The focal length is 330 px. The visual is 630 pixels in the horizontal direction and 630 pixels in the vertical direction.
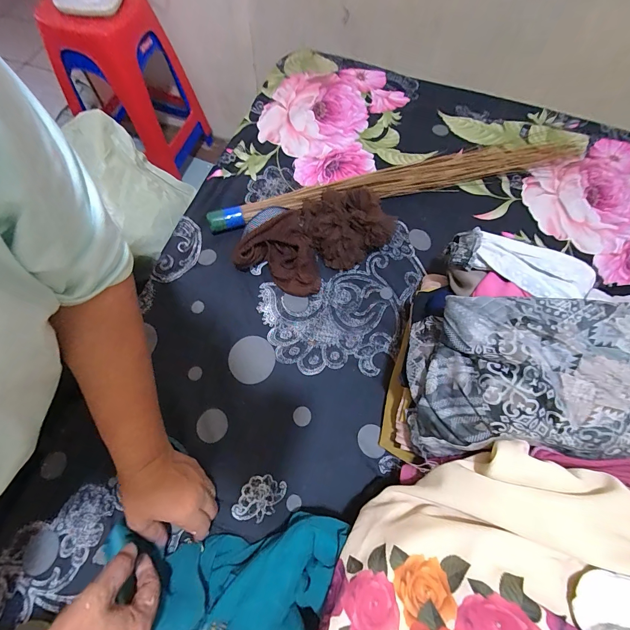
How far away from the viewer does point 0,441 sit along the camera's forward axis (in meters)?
0.247

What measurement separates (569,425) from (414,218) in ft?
1.452

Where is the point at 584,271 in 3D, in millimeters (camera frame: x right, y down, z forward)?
(320, -52, 394)

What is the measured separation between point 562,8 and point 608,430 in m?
0.818

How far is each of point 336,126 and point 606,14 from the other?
59.7cm

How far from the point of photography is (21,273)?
21.5cm

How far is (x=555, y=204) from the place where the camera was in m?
0.667

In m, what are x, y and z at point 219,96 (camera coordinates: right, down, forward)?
(-0.408, -0.931, 1.418)

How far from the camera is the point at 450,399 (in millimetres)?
342

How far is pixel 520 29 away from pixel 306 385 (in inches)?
36.83

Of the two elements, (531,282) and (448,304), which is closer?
(448,304)

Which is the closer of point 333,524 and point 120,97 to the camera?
point 333,524

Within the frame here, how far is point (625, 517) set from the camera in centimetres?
27.4

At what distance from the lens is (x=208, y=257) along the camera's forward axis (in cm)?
59.4

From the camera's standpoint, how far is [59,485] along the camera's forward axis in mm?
529

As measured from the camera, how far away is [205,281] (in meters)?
0.578

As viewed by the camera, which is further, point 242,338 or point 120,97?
point 120,97

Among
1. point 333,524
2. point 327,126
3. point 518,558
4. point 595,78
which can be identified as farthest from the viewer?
point 595,78

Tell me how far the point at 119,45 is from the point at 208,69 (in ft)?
1.182

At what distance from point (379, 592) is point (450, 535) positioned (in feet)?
0.262

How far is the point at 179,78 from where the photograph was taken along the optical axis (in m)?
1.208

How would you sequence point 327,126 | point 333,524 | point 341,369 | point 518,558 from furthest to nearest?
1. point 327,126
2. point 341,369
3. point 333,524
4. point 518,558

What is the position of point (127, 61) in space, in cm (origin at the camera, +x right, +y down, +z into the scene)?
(-54.5, -73.5, 96.4)
